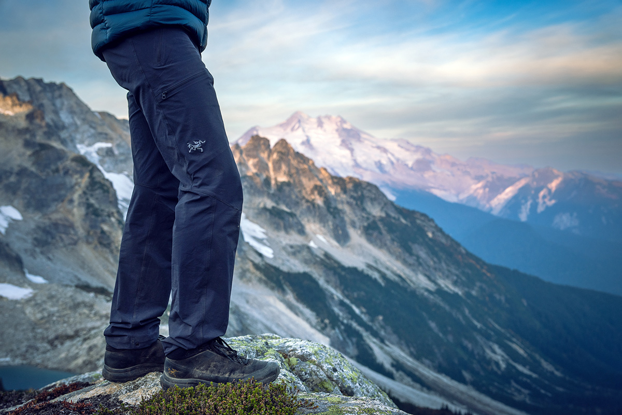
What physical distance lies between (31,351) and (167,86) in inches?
2423

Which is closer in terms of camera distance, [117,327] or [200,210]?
[200,210]

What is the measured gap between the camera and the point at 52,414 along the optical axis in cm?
346

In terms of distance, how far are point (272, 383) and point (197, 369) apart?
2.29ft

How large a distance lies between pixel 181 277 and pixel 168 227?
1.14m

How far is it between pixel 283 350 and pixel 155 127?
416cm

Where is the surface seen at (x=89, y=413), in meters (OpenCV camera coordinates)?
(-1.90, 1.76, 3.43)

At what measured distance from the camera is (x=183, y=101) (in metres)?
3.49

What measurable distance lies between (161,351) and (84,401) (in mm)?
828

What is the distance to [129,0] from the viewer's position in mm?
3521

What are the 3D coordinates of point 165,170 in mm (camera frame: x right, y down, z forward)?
(-1556, -395, 4273)

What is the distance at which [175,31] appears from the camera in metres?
3.60

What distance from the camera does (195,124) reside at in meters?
3.50

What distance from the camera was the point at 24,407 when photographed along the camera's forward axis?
4.07m

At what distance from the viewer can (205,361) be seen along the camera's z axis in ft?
11.5

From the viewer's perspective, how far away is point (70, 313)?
57125mm

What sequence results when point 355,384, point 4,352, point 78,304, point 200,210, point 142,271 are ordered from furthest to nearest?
1. point 78,304
2. point 4,352
3. point 355,384
4. point 142,271
5. point 200,210

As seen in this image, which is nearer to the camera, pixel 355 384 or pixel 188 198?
pixel 188 198

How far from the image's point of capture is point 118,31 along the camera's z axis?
355cm

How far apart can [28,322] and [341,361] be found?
63.5 meters

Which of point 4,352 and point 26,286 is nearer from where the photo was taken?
point 4,352

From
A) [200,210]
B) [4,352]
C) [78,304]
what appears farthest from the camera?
[78,304]

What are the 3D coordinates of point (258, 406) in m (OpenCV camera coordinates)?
(-0.39, 1.49, 2.99)
